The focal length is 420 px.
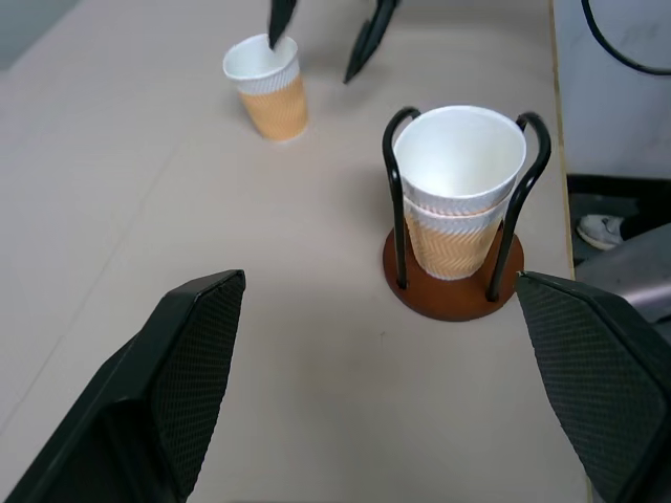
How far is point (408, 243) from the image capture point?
0.322m

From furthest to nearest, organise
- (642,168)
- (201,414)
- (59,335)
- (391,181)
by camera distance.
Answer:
(642,168) > (59,335) > (391,181) > (201,414)

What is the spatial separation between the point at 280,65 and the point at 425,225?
0.244 meters

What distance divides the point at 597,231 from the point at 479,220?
872 mm

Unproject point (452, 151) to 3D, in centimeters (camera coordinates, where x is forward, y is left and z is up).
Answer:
(26.0, -7.3, 6.4)

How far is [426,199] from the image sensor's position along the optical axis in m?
0.222

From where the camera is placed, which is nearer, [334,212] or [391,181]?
[391,181]

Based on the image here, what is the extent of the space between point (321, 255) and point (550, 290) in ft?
0.877

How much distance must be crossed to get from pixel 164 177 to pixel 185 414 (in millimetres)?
419

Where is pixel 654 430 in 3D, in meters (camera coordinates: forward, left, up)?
(0.060, -0.047, -0.026)

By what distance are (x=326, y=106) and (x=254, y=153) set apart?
0.311 feet

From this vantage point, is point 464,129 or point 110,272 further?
point 110,272

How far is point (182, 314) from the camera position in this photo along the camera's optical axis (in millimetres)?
72

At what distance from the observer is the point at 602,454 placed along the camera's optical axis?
7.1 centimetres

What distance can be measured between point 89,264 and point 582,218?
3.286 ft

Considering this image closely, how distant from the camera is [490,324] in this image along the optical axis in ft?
0.956

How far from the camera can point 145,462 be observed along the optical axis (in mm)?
62

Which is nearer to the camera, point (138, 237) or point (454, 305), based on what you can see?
point (454, 305)

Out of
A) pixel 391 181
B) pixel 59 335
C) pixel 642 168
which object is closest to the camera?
pixel 391 181

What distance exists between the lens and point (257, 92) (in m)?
0.379

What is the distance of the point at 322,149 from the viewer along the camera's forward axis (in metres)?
0.416

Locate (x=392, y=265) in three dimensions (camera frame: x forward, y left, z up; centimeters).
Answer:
(32.1, -4.3, -1.0)

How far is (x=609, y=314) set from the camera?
0.071 meters
